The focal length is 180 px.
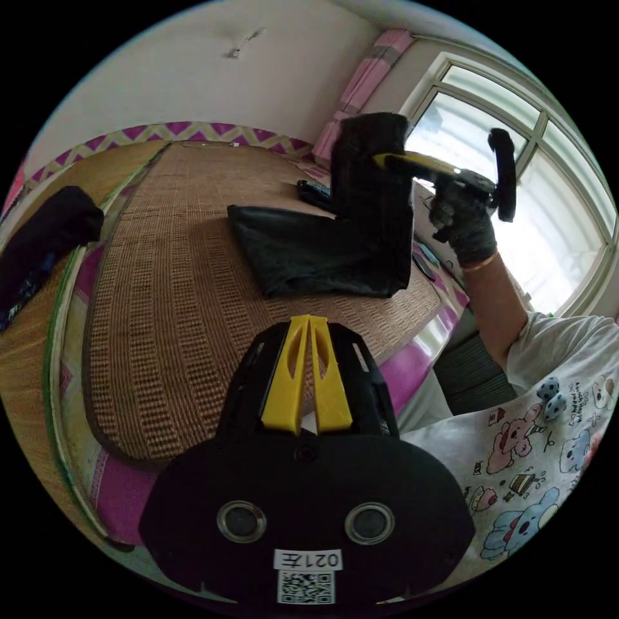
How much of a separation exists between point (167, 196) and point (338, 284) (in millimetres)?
518

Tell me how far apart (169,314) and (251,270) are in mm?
161

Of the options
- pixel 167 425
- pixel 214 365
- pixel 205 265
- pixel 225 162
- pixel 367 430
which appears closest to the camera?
pixel 367 430

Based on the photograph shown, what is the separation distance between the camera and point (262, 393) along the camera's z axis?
71 millimetres

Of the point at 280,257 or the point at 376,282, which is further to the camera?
the point at 376,282

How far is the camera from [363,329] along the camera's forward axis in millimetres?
353

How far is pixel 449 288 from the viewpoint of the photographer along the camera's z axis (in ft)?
2.72

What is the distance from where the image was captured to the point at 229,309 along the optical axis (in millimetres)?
256

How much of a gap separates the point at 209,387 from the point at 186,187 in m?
0.58

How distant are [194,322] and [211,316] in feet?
0.08

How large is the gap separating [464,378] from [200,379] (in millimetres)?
1600

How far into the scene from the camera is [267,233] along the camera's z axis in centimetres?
35.4

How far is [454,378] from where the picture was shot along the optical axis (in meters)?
1.12

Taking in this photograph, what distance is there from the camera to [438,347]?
45.7 centimetres

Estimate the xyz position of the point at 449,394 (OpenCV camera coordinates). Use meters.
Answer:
(1.084, 0.634, 1.140)

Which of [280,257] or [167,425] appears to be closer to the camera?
[167,425]

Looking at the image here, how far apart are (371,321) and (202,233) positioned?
15.98 inches

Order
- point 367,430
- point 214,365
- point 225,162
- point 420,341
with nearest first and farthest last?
point 367,430
point 214,365
point 420,341
point 225,162

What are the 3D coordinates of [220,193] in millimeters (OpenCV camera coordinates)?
(-282, -369, 439)

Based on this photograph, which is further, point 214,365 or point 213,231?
point 213,231

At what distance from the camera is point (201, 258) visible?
0.937 ft

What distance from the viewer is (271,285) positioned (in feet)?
0.95

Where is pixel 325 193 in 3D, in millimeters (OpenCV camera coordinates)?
(48, -487, 640)
